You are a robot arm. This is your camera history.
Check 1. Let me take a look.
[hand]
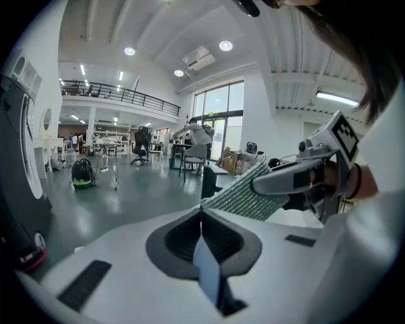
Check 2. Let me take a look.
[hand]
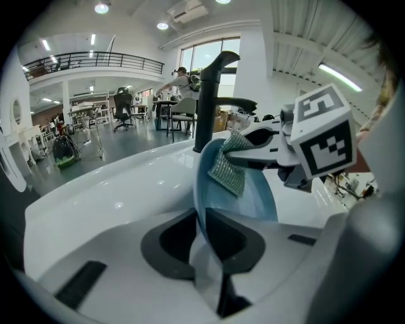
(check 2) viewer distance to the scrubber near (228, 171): 0.6 feet.
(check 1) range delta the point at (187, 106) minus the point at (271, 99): 12.7 feet.
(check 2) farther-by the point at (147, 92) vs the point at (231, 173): 16.9 feet.
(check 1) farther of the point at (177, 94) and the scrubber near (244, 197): The point at (177, 94).
